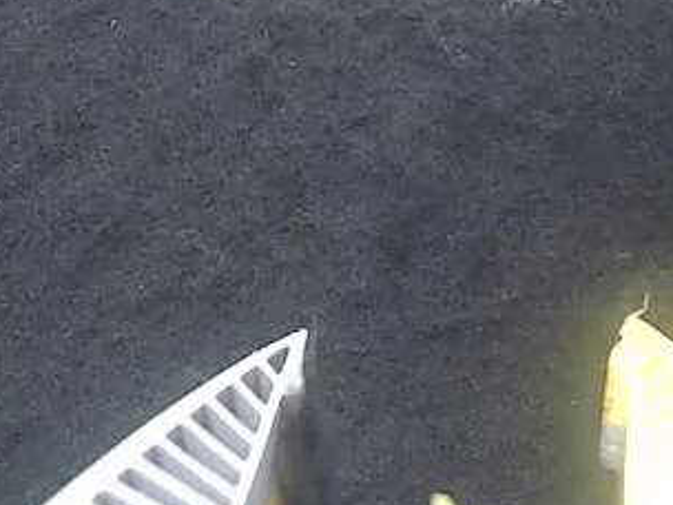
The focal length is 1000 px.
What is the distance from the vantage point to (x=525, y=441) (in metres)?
0.208

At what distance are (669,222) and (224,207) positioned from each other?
107mm

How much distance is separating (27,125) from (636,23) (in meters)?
0.164

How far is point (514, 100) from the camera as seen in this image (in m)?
0.255

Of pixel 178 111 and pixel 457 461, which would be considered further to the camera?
pixel 178 111

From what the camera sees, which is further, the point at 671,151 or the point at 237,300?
the point at 671,151

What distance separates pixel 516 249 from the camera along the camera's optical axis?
0.231 metres

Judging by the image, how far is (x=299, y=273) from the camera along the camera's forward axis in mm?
222

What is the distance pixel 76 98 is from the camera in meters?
0.240

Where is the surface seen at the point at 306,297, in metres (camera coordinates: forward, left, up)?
(0.219, 0.006, -0.010)

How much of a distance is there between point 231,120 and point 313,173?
2.4 cm

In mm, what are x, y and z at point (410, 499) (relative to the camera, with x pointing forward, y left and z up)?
(199, -15, -48)

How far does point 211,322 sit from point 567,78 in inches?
4.57

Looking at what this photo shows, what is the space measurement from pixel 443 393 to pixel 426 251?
0.112ft

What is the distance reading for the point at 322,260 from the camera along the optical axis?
8.83 inches

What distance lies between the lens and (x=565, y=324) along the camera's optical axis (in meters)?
0.223

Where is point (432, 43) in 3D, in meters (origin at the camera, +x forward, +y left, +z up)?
(0.262, -0.025, 0.055)

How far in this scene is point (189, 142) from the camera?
23.7 centimetres

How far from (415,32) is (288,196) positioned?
0.209ft

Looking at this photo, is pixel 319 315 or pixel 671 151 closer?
pixel 319 315

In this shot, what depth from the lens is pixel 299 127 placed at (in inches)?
9.54
